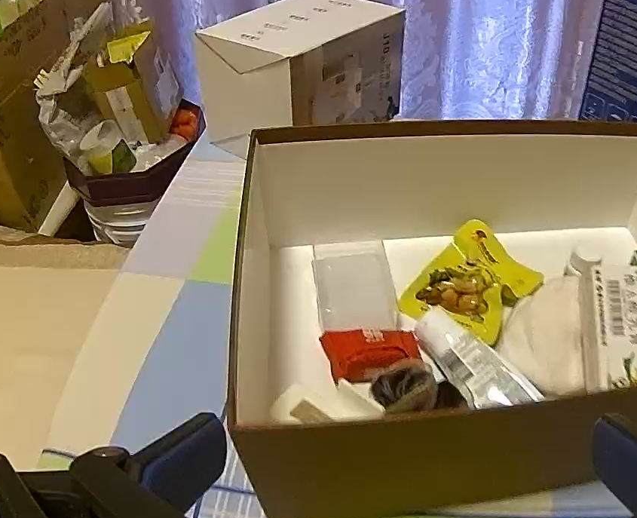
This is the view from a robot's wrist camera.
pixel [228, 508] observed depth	31.8 centimetres
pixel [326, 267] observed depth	45.8 centimetres
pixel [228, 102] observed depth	54.7 centimetres
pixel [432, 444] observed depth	24.1 centimetres
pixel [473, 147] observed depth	41.7 centimetres
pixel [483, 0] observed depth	128.7 centimetres
